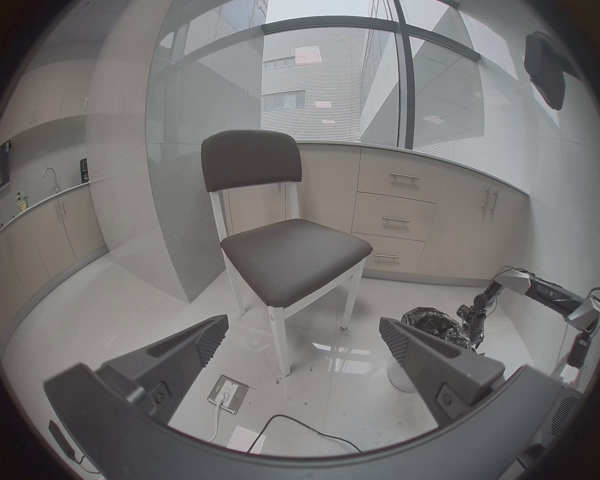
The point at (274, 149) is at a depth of 55.5cm.
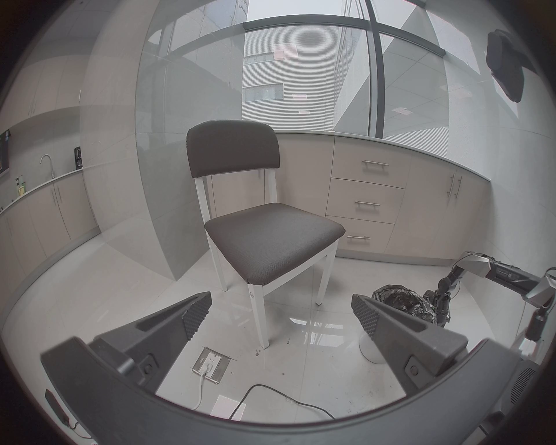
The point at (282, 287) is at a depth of 79.3cm.
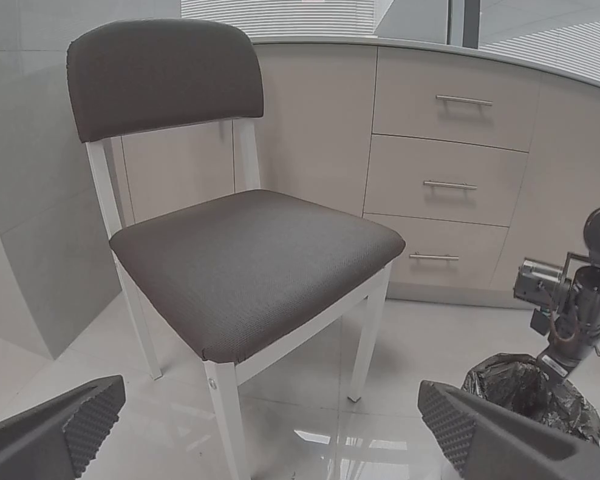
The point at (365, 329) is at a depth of 61.4cm.
